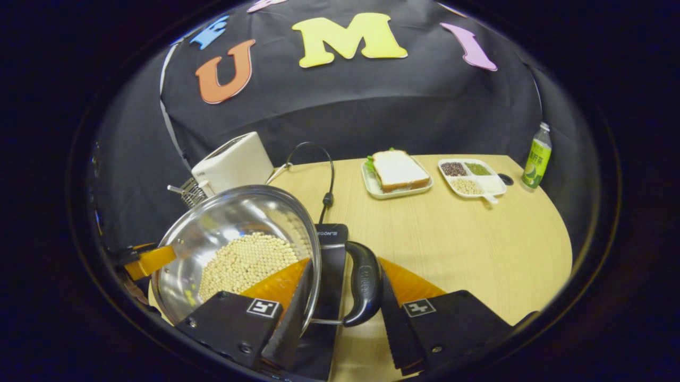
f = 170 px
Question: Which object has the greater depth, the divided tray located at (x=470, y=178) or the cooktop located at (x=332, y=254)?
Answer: the divided tray

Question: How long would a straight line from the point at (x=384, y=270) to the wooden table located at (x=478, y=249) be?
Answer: about 20.9 centimeters

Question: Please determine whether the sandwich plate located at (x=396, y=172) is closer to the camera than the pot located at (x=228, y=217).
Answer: nope

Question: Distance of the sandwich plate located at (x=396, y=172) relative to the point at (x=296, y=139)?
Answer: about 40.5 centimeters

